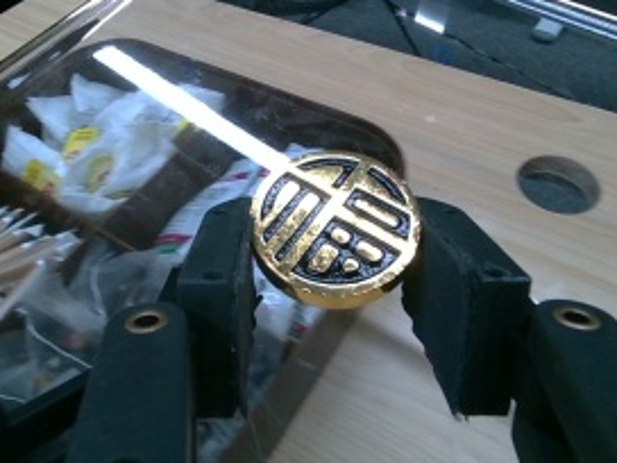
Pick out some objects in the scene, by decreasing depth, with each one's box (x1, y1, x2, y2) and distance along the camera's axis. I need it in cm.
- white plastic packet: [70, 73, 125, 129], 33.8 cm
- white plastic packet: [25, 95, 75, 150], 32.6 cm
- white plastic packet: [0, 125, 66, 195], 30.1 cm
- white plastic packet: [64, 123, 175, 197], 29.1 cm
- white plastic packet: [154, 159, 261, 263], 25.7 cm

